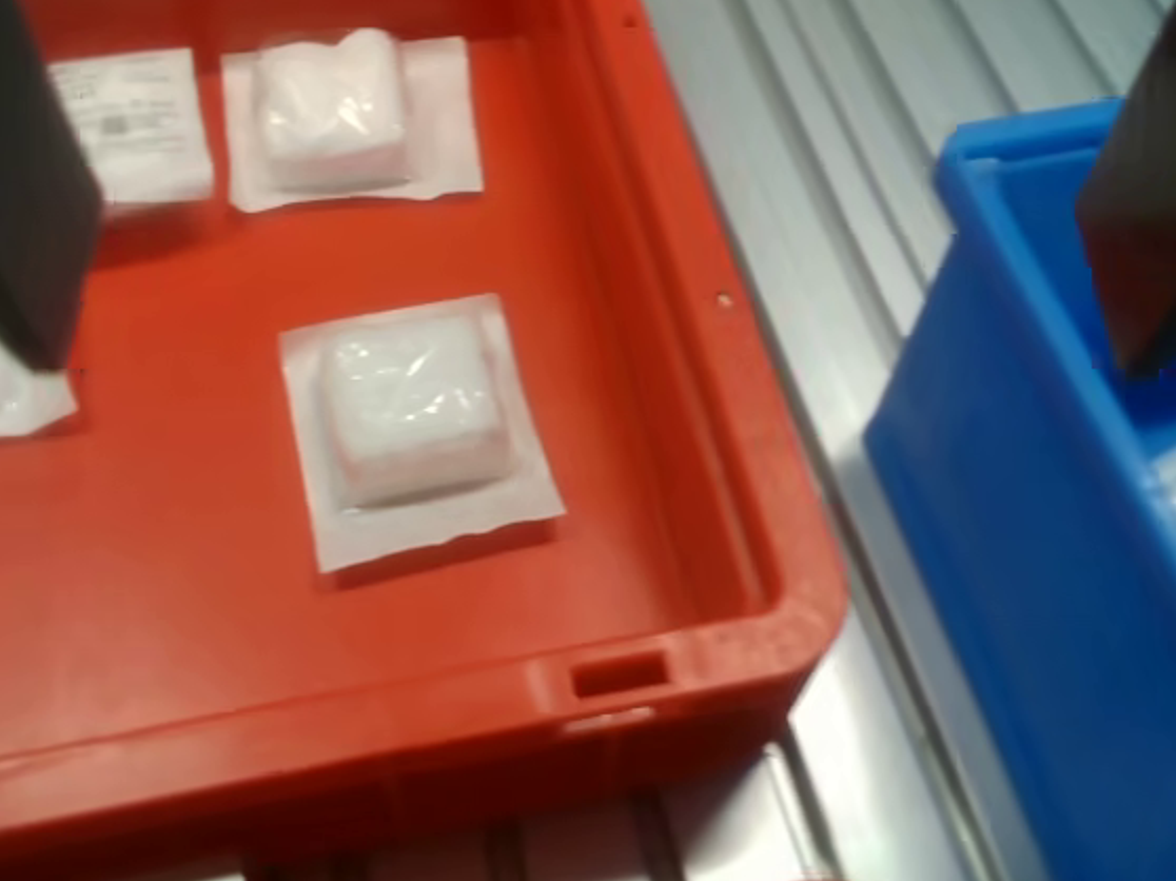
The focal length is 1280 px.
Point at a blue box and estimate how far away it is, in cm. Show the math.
Position in the image: (1012, 445)
Opposite edges: (1046, 112), (1046, 854)
Size in the image = 854 - 112 = 742 px
Physical size: about 18.8 cm
Depth = focal length * physical size / size in the image = 1280 * 18.8 / 742 = 32.4 cm
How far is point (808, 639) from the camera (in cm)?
28.4
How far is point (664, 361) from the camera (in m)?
0.350
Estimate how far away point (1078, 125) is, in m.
0.302
